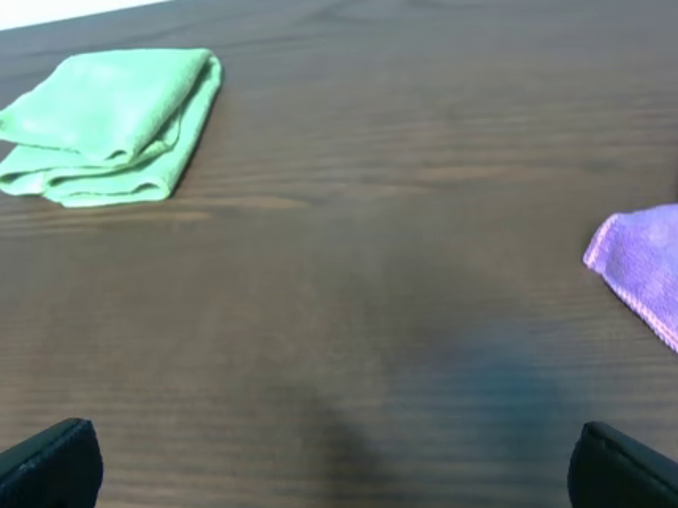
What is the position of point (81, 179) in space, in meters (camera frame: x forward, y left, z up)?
(0.340, 0.172, 0.050)

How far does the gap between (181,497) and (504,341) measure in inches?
6.13

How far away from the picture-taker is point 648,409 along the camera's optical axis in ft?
0.673

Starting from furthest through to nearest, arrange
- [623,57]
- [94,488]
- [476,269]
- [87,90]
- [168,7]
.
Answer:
1. [168,7]
2. [87,90]
3. [623,57]
4. [476,269]
5. [94,488]

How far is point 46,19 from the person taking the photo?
574 millimetres

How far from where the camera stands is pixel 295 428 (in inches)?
8.74

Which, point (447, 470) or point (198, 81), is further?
point (198, 81)

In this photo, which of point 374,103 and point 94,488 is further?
point 374,103

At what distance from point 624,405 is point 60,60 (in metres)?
0.548

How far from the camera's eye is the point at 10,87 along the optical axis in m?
0.480

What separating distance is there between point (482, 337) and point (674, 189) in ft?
0.463

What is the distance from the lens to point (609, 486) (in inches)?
3.23

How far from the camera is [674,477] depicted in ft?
0.233

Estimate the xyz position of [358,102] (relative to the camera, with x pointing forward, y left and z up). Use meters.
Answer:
(0.374, -0.014, 0.109)

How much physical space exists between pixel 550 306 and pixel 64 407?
0.783ft

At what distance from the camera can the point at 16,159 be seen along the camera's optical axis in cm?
35.3

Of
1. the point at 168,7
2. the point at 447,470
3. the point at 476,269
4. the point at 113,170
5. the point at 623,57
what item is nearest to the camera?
the point at 447,470

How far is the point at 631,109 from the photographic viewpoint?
1.065 ft

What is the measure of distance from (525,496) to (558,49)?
1.047ft

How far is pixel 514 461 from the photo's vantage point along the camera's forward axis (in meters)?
0.200

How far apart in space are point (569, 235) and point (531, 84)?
0.139 meters

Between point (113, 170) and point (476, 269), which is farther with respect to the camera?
point (113, 170)

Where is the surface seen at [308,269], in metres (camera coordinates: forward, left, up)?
(0.279, 0.017, -0.009)
